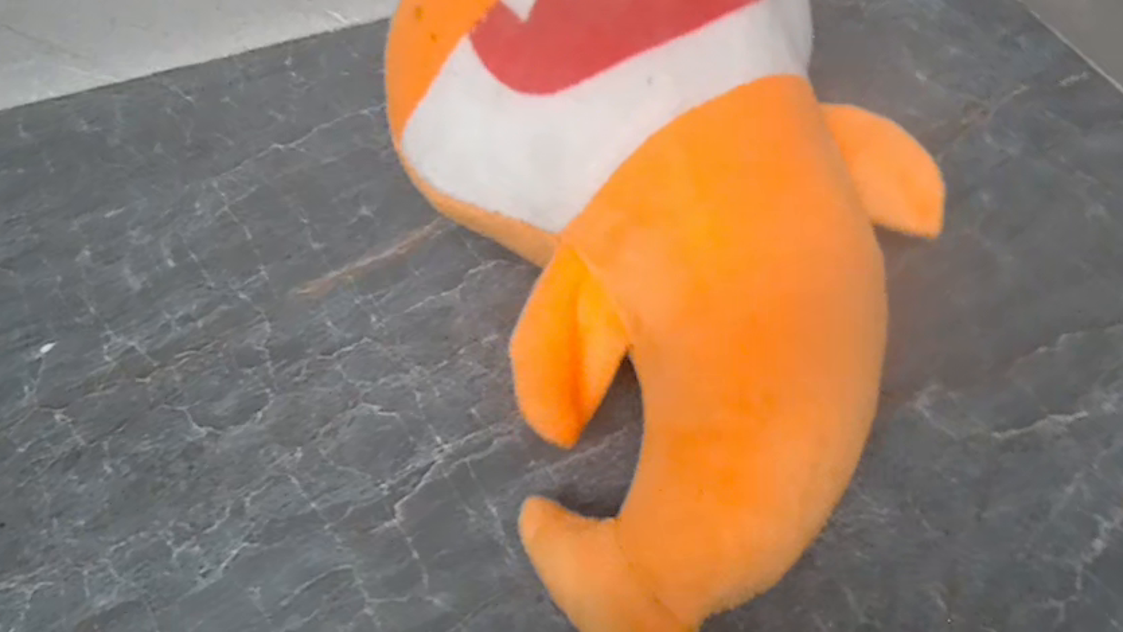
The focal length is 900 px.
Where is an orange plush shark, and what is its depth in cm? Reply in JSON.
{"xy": [704, 229], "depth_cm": 20.3}
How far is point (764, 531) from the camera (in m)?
0.19
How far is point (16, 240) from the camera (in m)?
0.33
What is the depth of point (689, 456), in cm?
19.3
